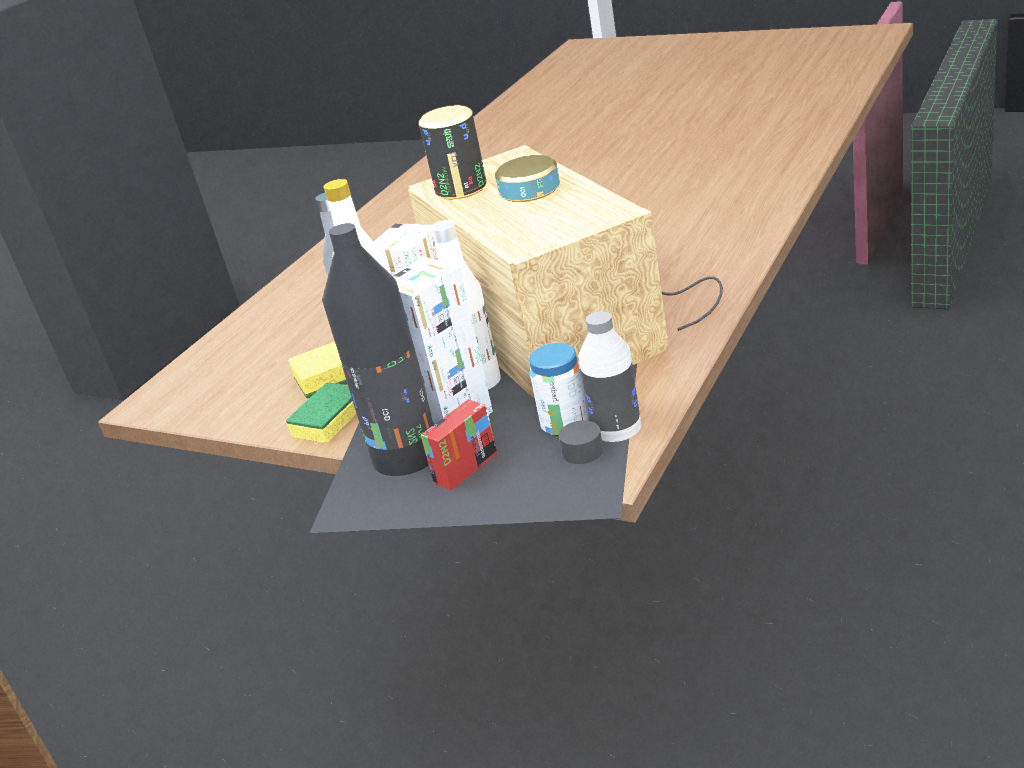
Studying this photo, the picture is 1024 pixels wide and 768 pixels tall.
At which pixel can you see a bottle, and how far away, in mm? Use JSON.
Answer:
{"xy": [609, 380], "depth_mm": 1328}

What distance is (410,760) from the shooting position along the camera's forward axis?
82.46 inches

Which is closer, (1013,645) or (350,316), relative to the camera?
(350,316)

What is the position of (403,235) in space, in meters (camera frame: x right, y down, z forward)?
(-0.145, -0.198, 1.531)

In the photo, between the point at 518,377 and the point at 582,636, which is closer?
the point at 518,377

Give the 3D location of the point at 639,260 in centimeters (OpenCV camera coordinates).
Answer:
(16.1, -15.6, 144.8)

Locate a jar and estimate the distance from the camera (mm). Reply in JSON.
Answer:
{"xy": [557, 386], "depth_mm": 1359}

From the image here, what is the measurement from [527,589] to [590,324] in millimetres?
1225

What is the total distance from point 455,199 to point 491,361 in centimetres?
23.8

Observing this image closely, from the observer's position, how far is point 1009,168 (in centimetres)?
370.1

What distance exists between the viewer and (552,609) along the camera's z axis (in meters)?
2.361

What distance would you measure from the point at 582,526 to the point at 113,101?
189.7 centimetres

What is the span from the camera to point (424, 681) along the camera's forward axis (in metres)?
2.255

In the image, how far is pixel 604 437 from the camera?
1.375m

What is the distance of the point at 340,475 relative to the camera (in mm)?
1420

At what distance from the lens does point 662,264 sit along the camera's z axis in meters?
1.743

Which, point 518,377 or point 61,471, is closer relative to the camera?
point 518,377

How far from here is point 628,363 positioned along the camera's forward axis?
133.3 cm

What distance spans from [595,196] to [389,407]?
0.403 meters
